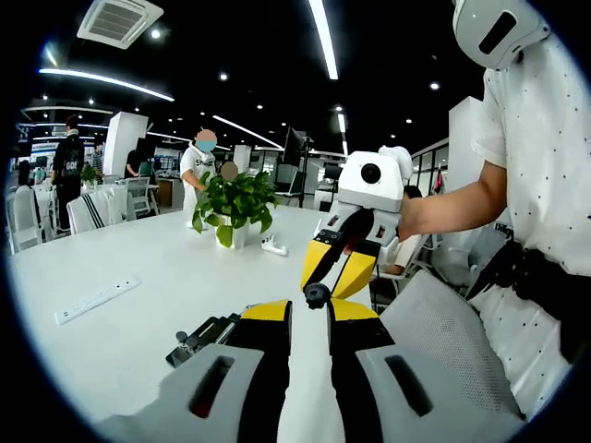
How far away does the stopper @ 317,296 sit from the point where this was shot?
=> 128 mm
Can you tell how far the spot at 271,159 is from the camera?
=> 5563 mm
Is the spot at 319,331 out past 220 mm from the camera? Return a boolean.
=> true
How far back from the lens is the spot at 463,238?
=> 1730 mm
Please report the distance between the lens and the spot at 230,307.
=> 385 mm
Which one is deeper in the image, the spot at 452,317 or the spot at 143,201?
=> the spot at 143,201
